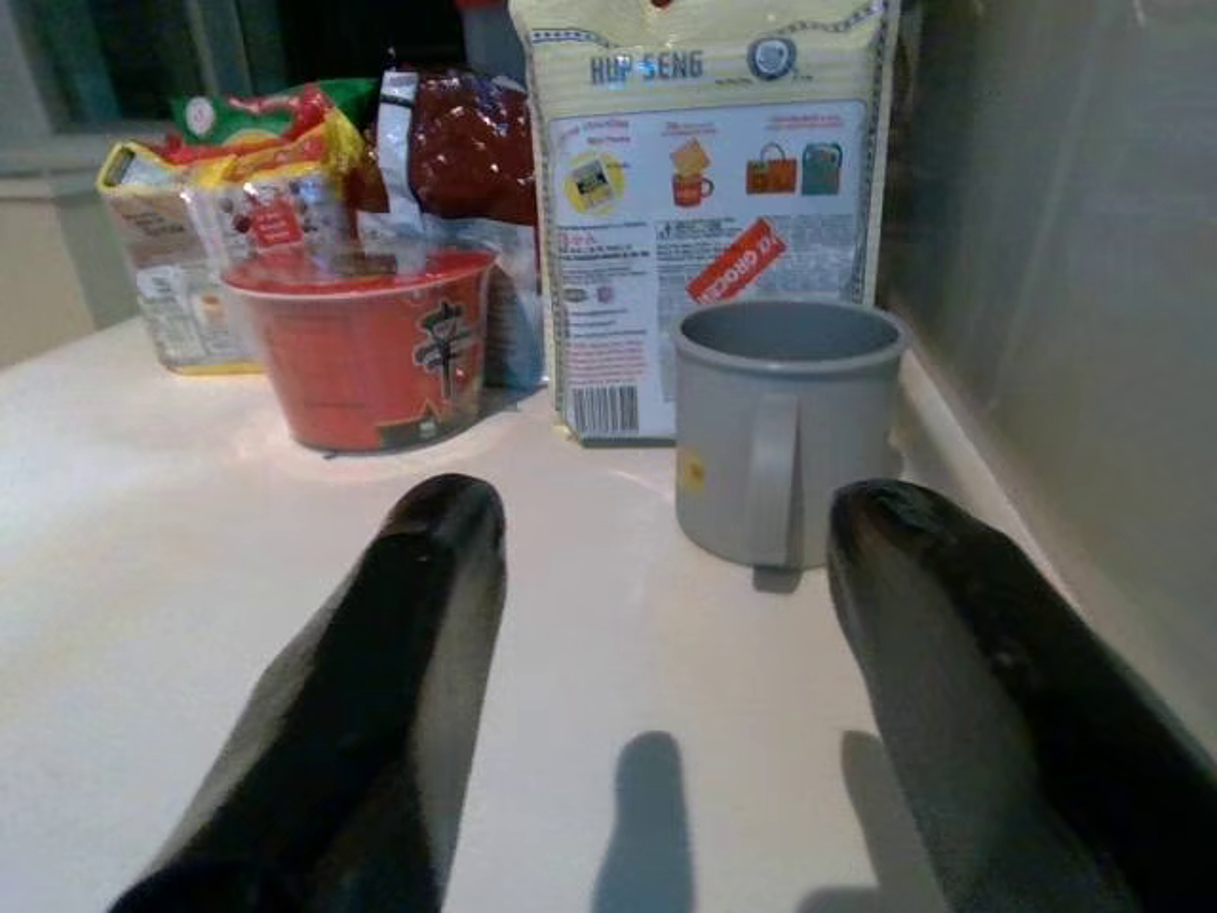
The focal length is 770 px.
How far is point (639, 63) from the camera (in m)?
0.30
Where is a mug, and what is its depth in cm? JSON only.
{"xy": [784, 381], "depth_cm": 23.9}
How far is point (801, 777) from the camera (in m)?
0.19
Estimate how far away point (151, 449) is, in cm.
38.6
